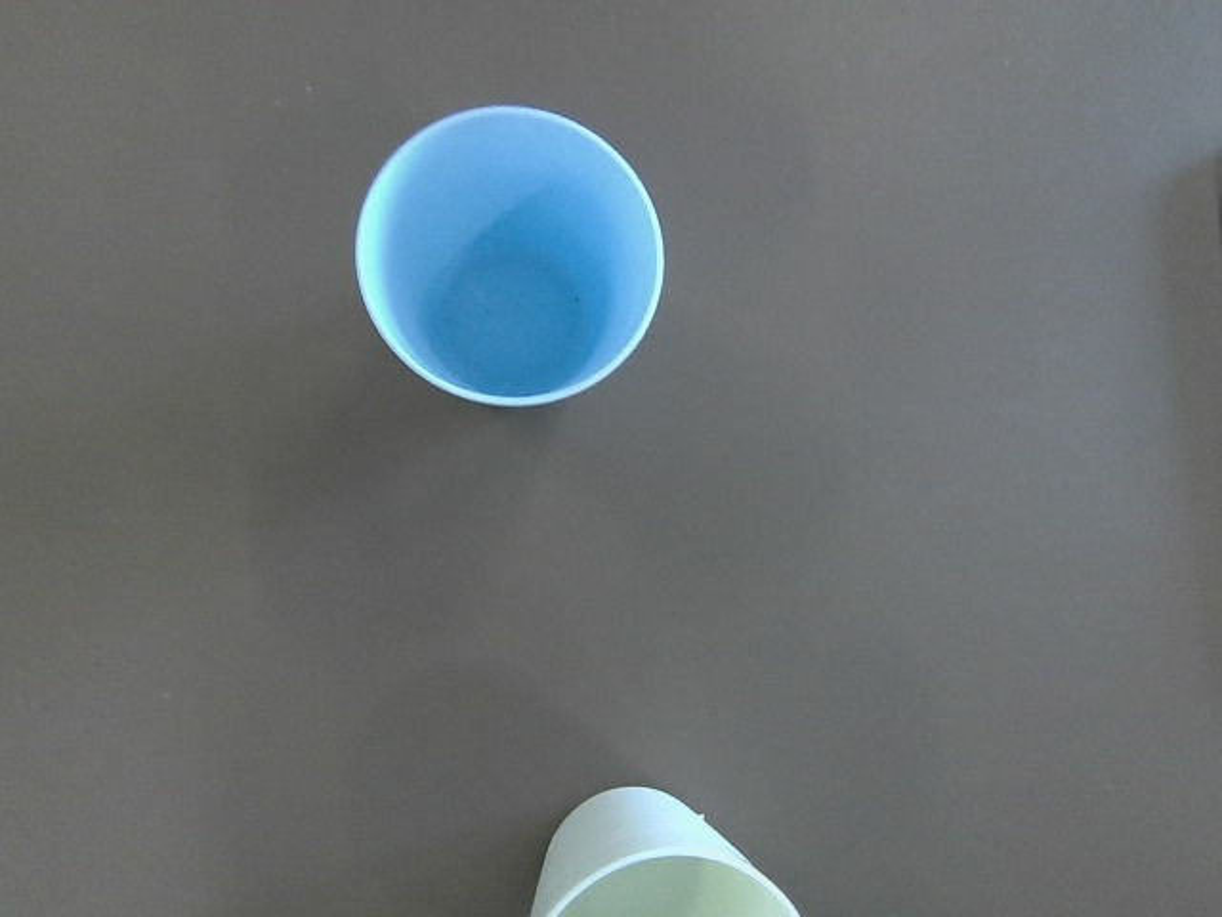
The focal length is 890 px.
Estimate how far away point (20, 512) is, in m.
0.284
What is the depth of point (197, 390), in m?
0.291
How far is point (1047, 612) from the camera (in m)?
0.320
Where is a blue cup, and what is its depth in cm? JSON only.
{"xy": [510, 234], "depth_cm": 29.3}
